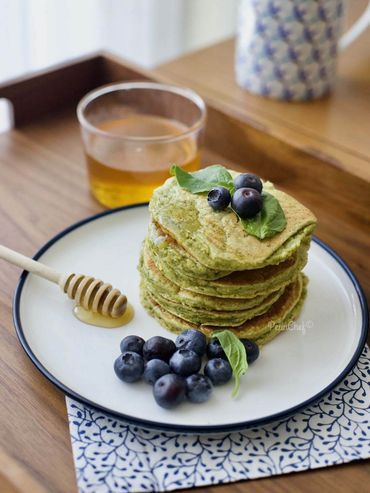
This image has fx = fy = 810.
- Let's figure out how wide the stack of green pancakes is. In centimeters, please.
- approx. 9.5cm
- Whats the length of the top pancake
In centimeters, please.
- approx. 8.4cm
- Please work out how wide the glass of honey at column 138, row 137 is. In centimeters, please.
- approx. 9.8cm
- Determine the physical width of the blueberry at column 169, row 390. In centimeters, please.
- approx. 1.6cm
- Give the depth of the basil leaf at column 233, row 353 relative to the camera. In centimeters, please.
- approx. 44.5cm
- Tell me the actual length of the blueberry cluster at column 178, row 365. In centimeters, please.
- approx. 7.6cm
